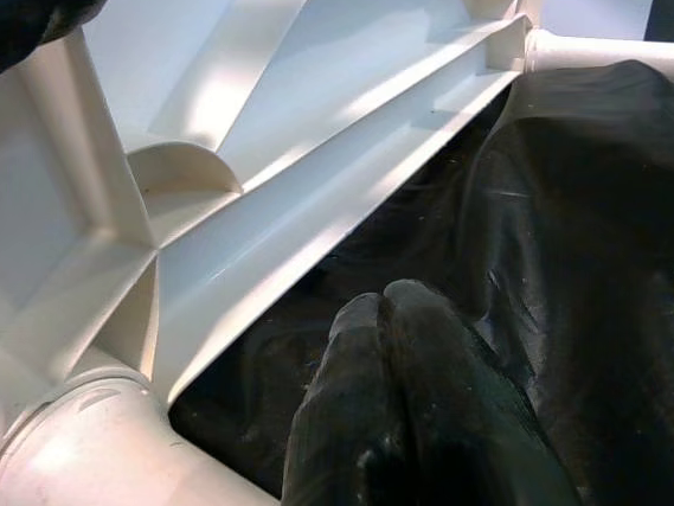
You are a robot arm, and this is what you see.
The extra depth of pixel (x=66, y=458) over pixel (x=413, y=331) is 0.065 meters.
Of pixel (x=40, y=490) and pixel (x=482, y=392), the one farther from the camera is pixel (x=40, y=490).
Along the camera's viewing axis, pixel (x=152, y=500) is 0.126 meters out.
